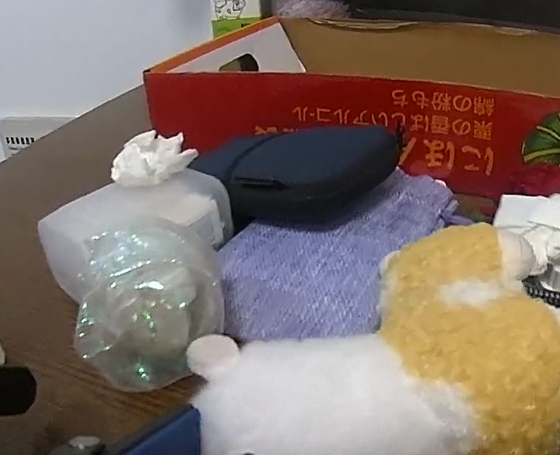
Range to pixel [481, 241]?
About 0.156 m

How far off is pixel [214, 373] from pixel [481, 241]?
About 0.086 m

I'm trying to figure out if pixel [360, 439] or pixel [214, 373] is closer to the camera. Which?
Pixel [360, 439]

